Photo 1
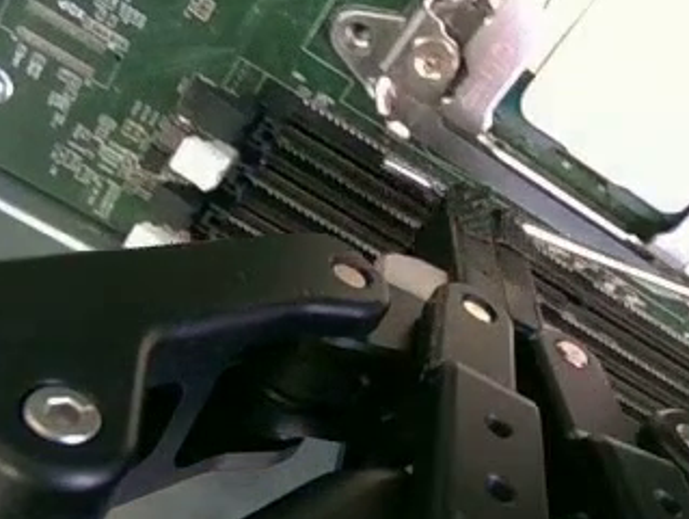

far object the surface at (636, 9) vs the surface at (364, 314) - The surface at (636, 9).
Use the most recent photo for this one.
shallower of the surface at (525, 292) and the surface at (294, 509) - The surface at (294, 509).
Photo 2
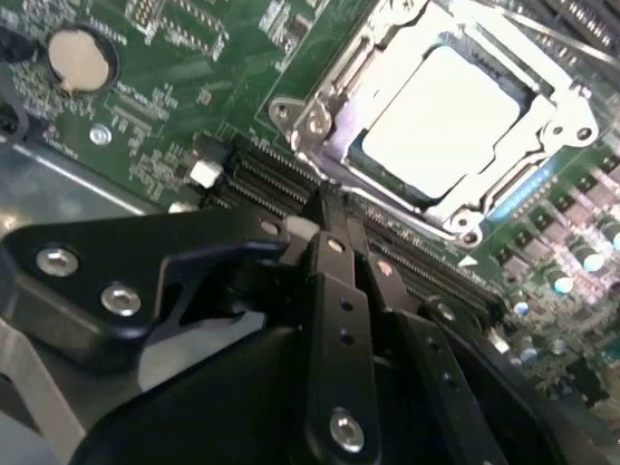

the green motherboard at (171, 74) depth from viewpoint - 15.3 cm.
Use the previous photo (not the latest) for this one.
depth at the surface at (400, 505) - 8.2 cm.
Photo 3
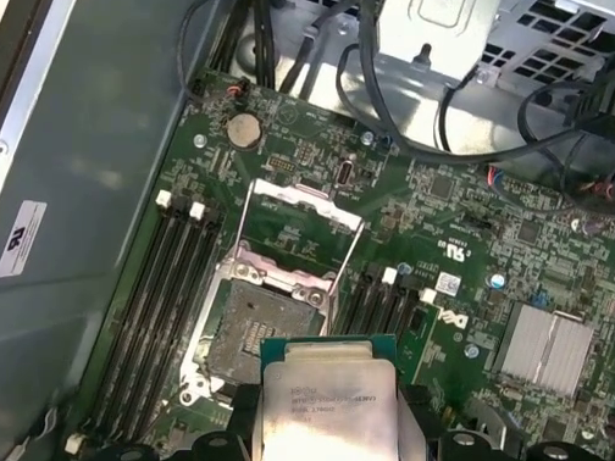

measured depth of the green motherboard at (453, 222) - 29.0 cm.
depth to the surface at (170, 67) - 25.4 cm.
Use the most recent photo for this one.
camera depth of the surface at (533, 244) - 28.9 cm.
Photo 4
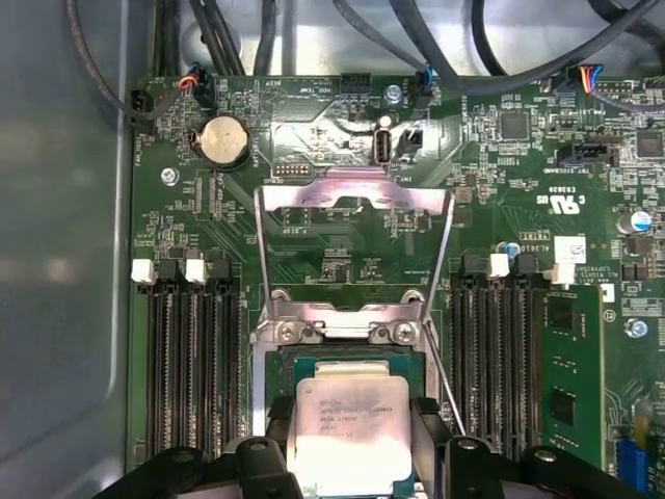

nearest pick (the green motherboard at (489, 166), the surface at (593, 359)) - The surface at (593, 359).
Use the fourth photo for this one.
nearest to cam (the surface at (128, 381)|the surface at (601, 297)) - The surface at (601, 297).
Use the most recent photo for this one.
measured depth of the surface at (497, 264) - 15.3 cm.
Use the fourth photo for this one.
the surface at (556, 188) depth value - 17.3 cm.
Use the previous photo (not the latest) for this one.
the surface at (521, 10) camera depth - 23.3 cm.
